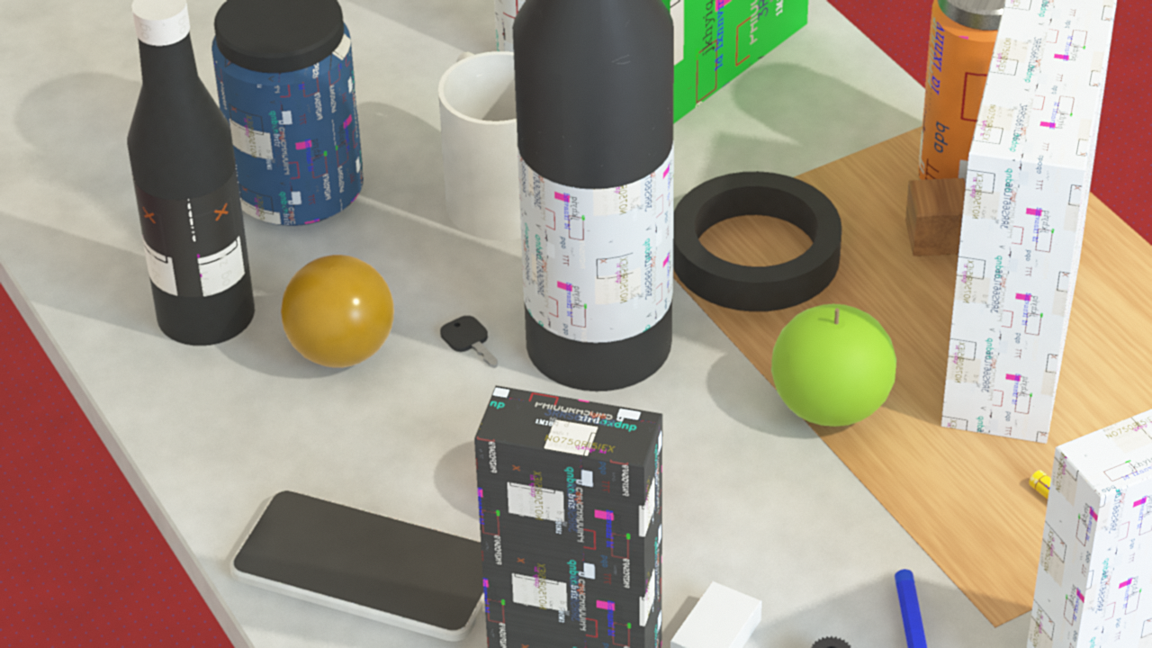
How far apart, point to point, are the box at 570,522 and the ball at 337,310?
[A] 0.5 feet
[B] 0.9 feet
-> B
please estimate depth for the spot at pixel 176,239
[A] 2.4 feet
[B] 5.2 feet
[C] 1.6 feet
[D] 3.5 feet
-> B
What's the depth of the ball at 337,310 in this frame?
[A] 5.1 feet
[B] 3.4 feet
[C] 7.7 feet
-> A
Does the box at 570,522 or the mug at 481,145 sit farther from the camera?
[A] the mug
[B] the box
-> A
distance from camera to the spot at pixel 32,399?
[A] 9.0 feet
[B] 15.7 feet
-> A
